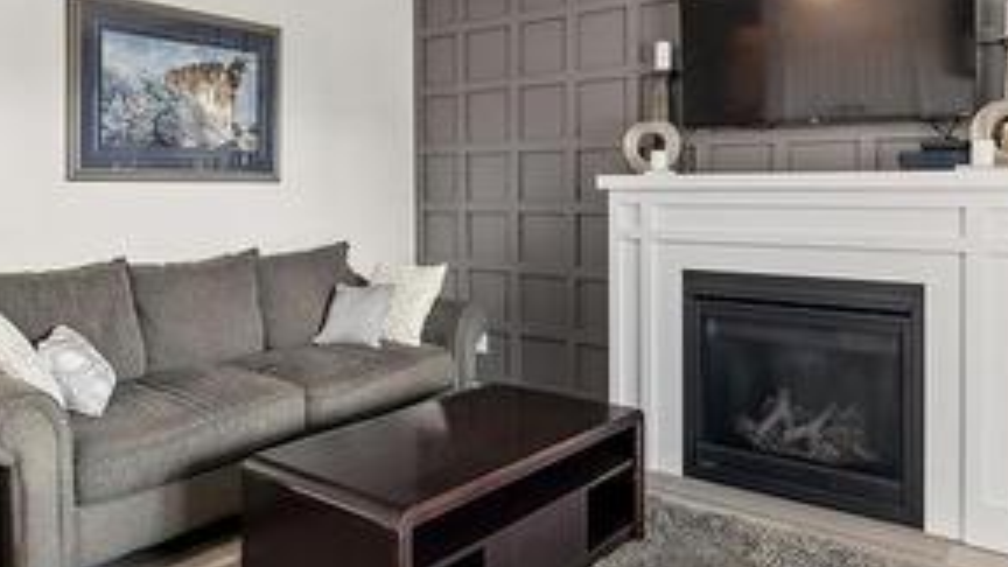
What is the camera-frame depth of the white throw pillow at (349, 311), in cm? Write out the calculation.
Edge pixels: (314, 342), (390, 286)
Physical size across the view ≈ 40.6 cm
Apparent size = √((390 - 314)² + (342 - 286)²) = 94 px
Focal length ≈ 840 px
Depth = focal length · physical size / apparent size = 840 · 40.6 / 94 = 362.8 cm
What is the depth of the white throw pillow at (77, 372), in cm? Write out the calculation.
Edge pixels: (56, 326), (102, 416)
Physical size across the view ≈ 30.8 cm
Apparent size = √((102 - 56)² + (416 - 326)²) = 101 px
Depth = focal length · physical size / apparent size = 840 · 30.8 / 101 = 256.2 cm
